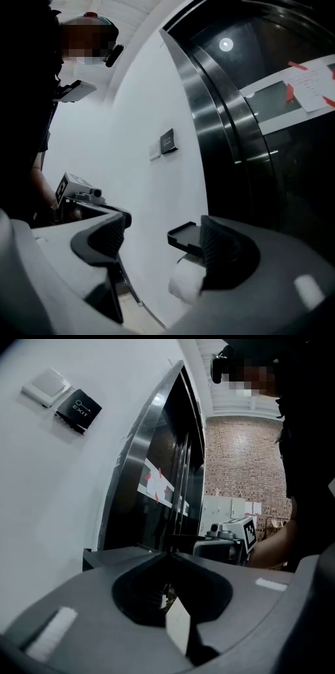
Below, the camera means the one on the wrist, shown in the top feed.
how far is point (169, 134) from point (146, 186) in real life
(in m) A rough figure will do. Reply in plain English. Looks like 0.29 m.
What's the depth to point (131, 206), in m? A rough figure will do. Reply in plain English. I'd estimate 0.61 m.
Is point (154, 76) nearer to the camera than point (198, 78), or the other way round? Reply in plain English. It's point (198, 78).
I want to know how far point (93, 166) is from the camera. (in m) A rough figure will do. Reply in plain English. Close to 1.53 m.
In terms of distance from the camera, by what margin does point (146, 186) exceed point (169, 134), in m? A rough figure will do. Reply in plain English. Looks like 0.11 m.
From the camera, how far is point (175, 75), in m? A rough figure will do. Reply in plain English. Looks like 0.45 m.
Between point (175, 75) and point (93, 166), how far is it, in m? A rough figure will do. Reply in plain English. They're about 1.83 m apart.
